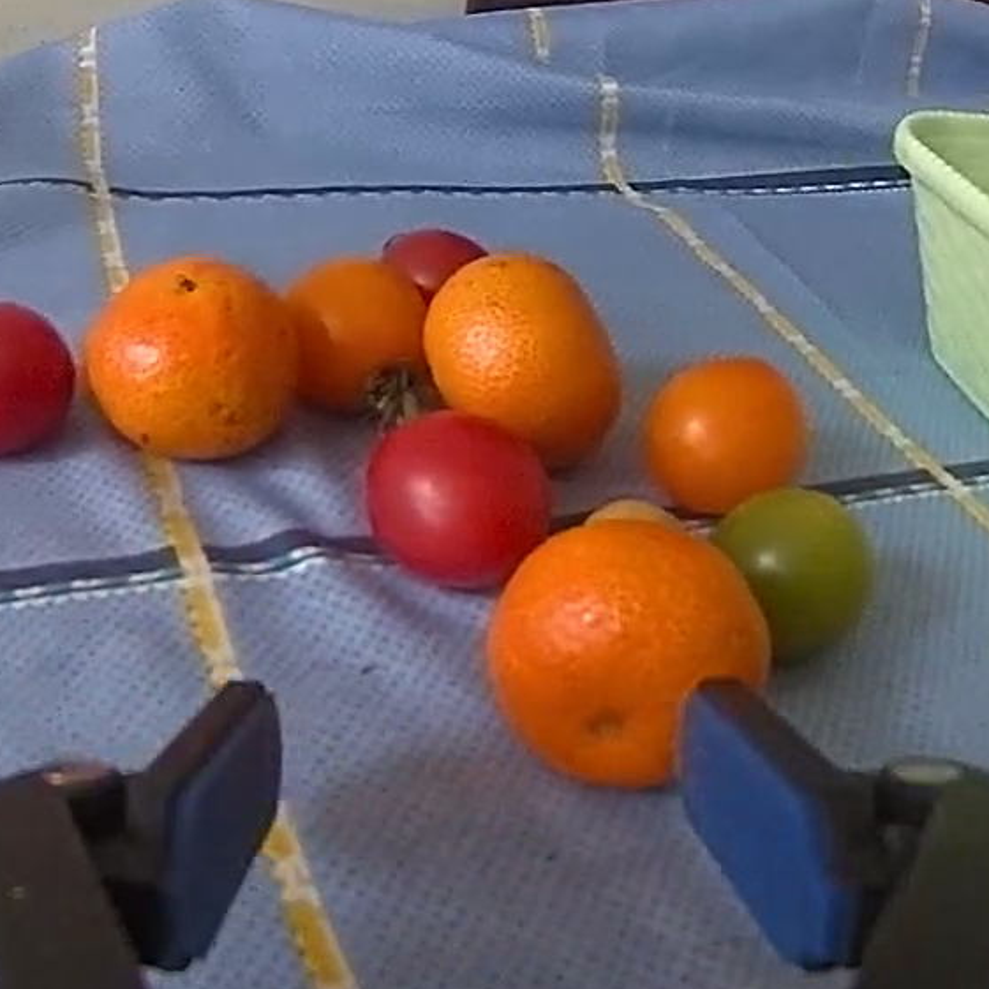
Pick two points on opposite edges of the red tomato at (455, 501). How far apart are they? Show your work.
Actual size ≈ 2.6 cm
Edge pixels: (419, 573), (493, 426)
Size in pixels = √((493 - 419)² + (573 - 426)²) = 165 px
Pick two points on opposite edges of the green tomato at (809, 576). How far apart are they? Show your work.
Actual size ≈ 2.6 cm
Edge pixels: (765, 493), (841, 637)
Size in pixels = √((841 - 765)² + (637 - 493)²) = 163 px
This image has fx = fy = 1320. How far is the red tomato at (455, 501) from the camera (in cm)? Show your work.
Distance = focal length · actual size / size in pixels = 1320 · 2.6 / 165 = 20.8 cm
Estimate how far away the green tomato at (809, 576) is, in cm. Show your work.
Distance = focal length · actual size / size in pixels = 1320 · 2.6 / 163 = 21.1 cm
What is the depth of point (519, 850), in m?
0.168
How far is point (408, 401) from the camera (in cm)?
24.0
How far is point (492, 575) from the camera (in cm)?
20.5
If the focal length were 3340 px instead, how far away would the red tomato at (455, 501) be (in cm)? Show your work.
Distance = focal length · actual size / size in pixels = 3340 · 2.6 / 165 = 52.6 cm
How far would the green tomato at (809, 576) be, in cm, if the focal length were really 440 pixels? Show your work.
Distance = focal length · actual size / size in pixels = 440 · 2.6 / 163 = 7.0 cm
